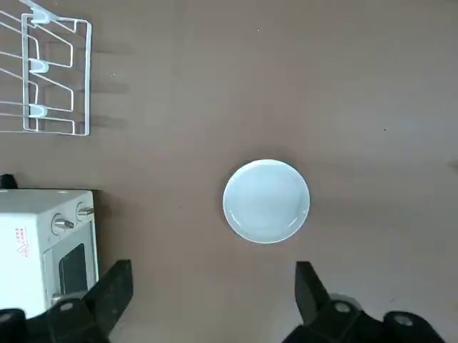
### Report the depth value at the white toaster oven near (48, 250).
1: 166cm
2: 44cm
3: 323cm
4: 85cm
2: 44cm

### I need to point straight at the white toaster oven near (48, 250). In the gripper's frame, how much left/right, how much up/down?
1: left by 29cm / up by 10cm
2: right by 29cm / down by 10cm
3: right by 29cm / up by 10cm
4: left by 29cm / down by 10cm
4: left by 29cm / down by 10cm

